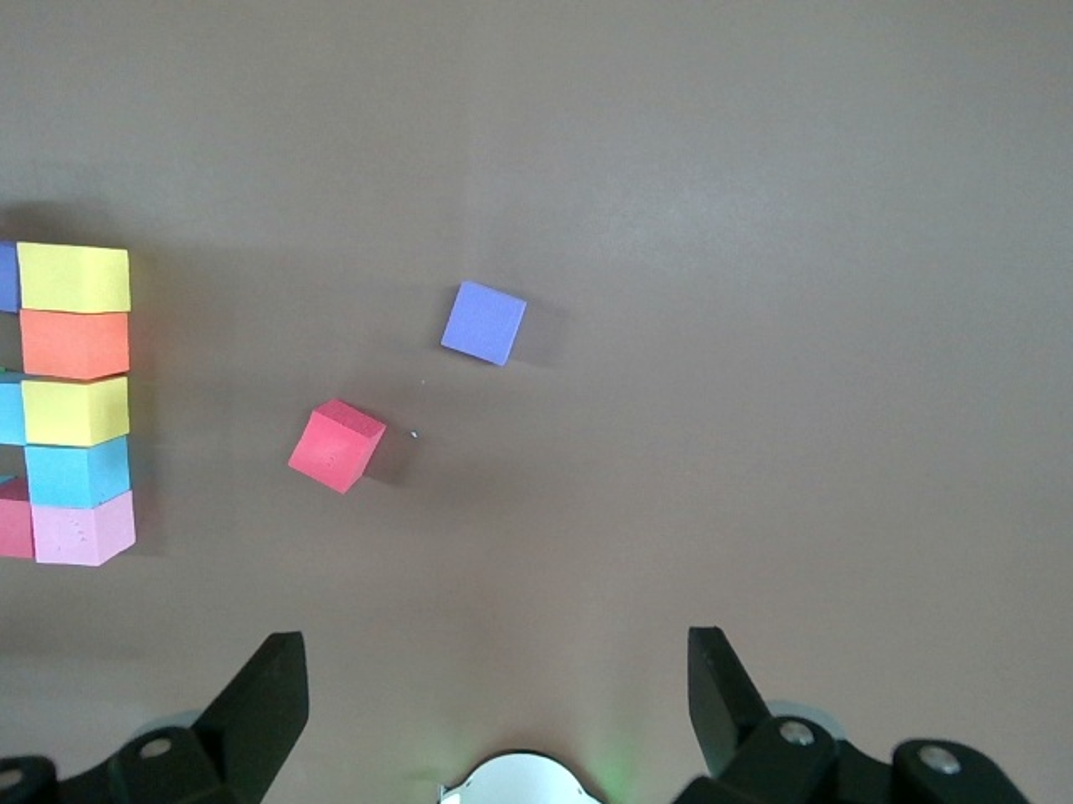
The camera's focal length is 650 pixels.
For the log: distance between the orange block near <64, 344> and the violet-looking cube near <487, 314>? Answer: 393mm
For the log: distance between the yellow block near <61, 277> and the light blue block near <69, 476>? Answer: 188mm
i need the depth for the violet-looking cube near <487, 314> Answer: 579mm
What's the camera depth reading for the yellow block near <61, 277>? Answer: 580mm
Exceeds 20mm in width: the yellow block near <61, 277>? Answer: Yes
